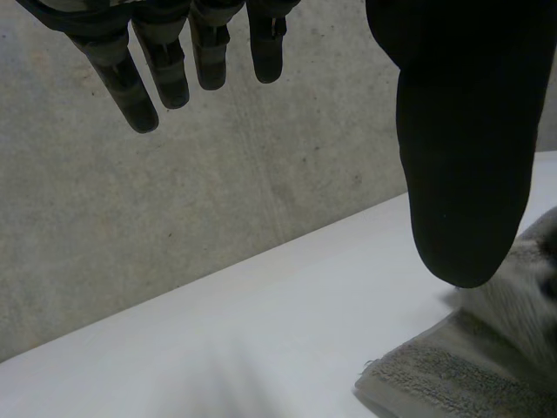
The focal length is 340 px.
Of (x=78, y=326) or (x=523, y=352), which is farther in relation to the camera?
(x=78, y=326)

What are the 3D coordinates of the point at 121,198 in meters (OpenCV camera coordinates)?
(-0.281, -0.025, 0.606)

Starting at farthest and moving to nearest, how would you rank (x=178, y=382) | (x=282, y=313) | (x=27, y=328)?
(x=27, y=328) > (x=282, y=313) > (x=178, y=382)

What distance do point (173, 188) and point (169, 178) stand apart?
1.9cm

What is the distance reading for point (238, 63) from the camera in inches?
26.09

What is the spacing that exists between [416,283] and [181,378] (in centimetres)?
27.4

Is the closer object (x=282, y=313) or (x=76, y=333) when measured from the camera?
(x=282, y=313)

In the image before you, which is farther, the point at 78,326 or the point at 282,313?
the point at 78,326

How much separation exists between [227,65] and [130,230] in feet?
1.182

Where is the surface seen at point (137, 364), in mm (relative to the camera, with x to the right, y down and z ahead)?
(-170, 183, 407)

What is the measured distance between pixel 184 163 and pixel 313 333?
418 millimetres

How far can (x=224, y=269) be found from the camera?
26.50 inches

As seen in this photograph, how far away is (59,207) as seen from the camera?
0.573 meters

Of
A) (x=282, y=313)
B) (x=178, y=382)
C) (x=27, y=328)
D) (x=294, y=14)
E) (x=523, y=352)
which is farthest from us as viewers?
(x=294, y=14)

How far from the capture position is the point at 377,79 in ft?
2.563

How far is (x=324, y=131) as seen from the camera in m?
0.742

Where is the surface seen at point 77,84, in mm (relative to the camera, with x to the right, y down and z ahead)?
(-339, -214, 567)

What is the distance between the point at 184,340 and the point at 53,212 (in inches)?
13.31

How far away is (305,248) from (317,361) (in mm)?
344

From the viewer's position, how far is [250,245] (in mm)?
701

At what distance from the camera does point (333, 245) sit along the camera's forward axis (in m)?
0.614

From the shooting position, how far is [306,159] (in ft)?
2.404

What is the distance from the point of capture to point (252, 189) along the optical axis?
694 mm
